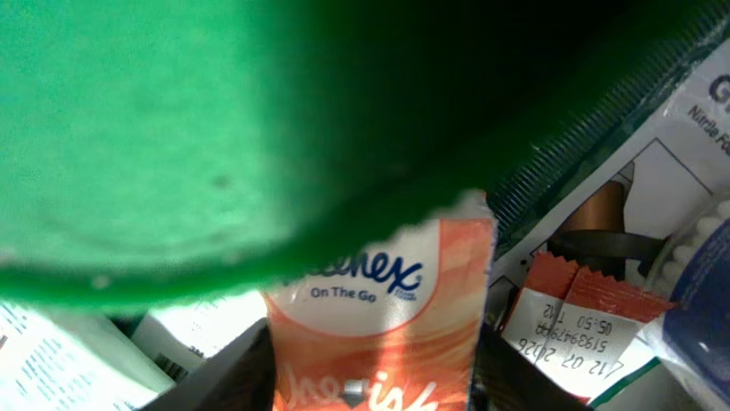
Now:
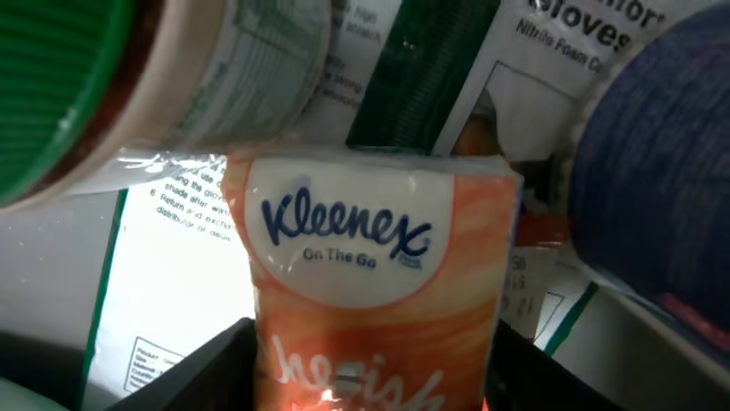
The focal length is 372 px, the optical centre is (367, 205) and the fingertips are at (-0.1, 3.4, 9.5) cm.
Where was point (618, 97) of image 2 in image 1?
out of view
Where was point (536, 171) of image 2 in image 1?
[649, 247]
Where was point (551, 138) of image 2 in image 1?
[675, 221]
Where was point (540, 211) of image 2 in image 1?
[637, 283]
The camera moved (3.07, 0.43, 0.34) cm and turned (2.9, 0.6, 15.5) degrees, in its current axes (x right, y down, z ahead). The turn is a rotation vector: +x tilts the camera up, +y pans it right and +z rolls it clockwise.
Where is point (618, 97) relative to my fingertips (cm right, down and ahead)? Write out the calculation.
Match in image 1: out of view, so can't triangulate
Depth ≈ 7.6 cm
Right of the camera = (x − centre x) × depth ÷ focal length = (618 − 367) × 7.6 ÷ 372 = 5.1 cm
Down from the camera = (y − centre y) × depth ÷ focal length = (97 − 205) × 7.6 ÷ 372 = -2.2 cm
From the fingertips = (right, down, depth) − fingertips = (5.1, -2.2, 7.6) − (-0.1, 3.4, 9.5) = (5.2, -5.6, -1.9) cm
Would the fingertips close on that exact spot? no
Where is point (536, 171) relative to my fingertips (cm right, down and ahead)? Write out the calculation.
Match in image 1: (649, 247)
Lens distortion: small
Without the rotation = (649, 247) rotated by (-2.9, -0.6, -15.5) degrees = (647, 189)
Shift in x = 647 − 536 = 111 px
Pixels from centre = 647 − 367 = 280 px
Depth = (focal length × move right − pixels from centre × move ahead) ÷ shift = (372 × 3.07 − 280 × 0.34) ÷ 111 = (1142.04 − 95.2) ÷ 111 = 1046.84 ÷ 111 = 9.4 cm
Right of the camera = (x − centre x) × depth ÷ focal length = (536 − 367) × 9.4 ÷ 372 = 4.3 cm
Down from the camera = (y − centre y) × depth ÷ focal length = (171 − 205) × 9.4 ÷ 372 = -0.9 cm
From the fingertips = (right, down, depth) − fingertips = (4.3, -0.9, 9.4) − (-0.1, 3.4, 9.5) = (4.4, -4.3, -0.1) cm
Would the fingertips close on that exact spot? no
